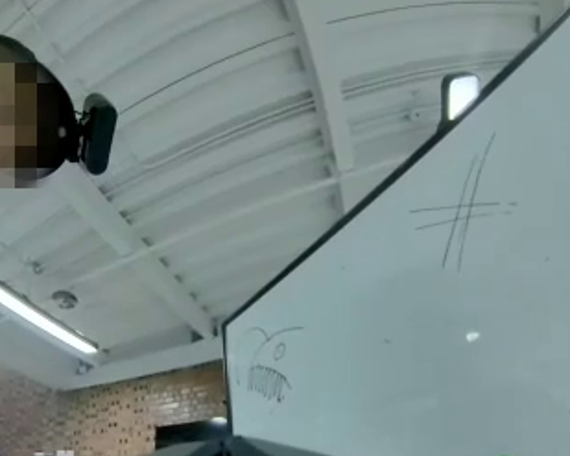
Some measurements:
pixel column 375, row 285 vs pixel column 272, row 349 farther:
pixel column 272, row 349
pixel column 15, row 244 vs pixel column 0, row 296 farther:
pixel column 15, row 244
pixel column 299, row 312 vs pixel column 395, row 266 farther:
pixel column 299, row 312
camera range to pixel column 323, row 340:
474 millimeters
